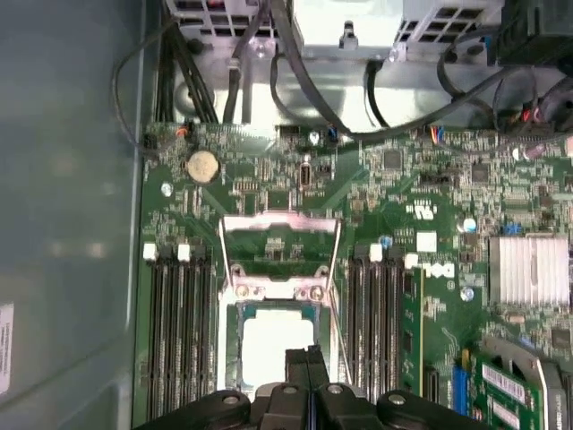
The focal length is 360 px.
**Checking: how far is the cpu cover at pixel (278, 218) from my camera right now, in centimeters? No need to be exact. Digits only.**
23

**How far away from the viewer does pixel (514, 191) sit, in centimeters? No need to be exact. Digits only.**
23

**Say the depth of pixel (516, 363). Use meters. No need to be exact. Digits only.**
0.17

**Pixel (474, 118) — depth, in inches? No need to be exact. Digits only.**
10

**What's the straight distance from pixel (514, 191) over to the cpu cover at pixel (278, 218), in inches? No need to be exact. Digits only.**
6

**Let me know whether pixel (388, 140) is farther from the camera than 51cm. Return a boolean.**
False

